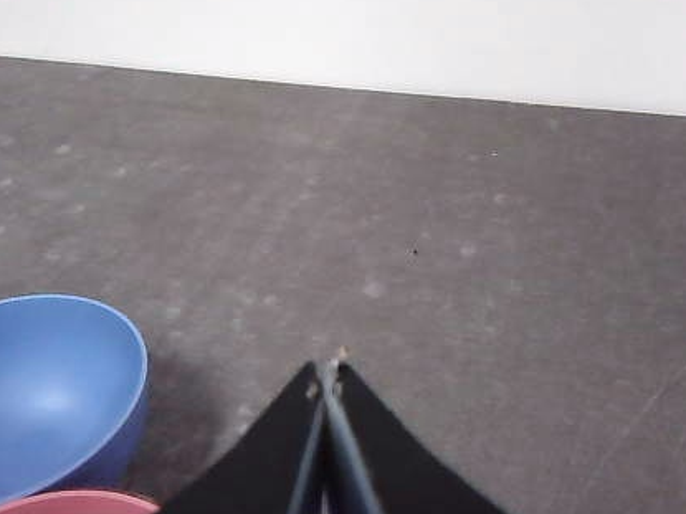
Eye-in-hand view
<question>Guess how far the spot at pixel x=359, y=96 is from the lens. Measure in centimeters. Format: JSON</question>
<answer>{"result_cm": 80.9}</answer>
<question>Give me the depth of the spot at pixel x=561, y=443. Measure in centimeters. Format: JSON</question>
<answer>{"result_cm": 43.2}</answer>
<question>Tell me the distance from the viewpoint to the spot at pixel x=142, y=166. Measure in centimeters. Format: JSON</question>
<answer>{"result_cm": 69.0}</answer>
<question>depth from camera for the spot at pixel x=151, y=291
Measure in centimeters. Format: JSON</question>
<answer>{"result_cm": 54.3}</answer>
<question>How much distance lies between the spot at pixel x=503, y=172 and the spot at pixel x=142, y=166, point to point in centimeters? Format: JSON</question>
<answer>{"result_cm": 33.2}</answer>
